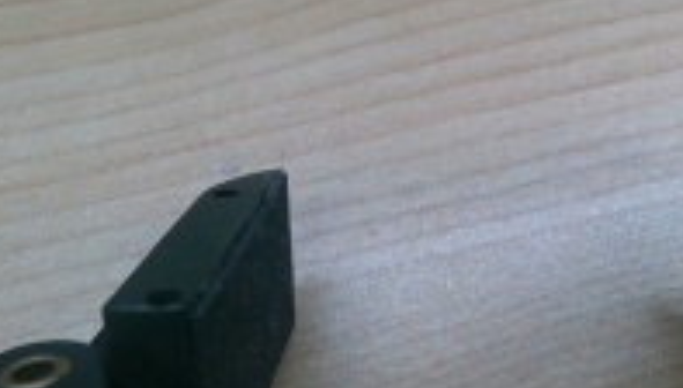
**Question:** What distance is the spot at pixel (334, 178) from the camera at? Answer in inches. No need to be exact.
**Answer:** Somewhere near 5 inches.

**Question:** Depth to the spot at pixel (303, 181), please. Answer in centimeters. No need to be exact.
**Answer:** Maybe 12 centimeters.

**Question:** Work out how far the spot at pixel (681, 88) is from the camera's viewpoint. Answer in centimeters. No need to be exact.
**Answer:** That's 12 centimeters.

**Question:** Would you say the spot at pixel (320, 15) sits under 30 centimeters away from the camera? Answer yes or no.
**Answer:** Yes

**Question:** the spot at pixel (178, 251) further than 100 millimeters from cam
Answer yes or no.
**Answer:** No

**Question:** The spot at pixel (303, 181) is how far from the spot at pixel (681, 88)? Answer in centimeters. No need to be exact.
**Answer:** Roughly 7 centimeters.

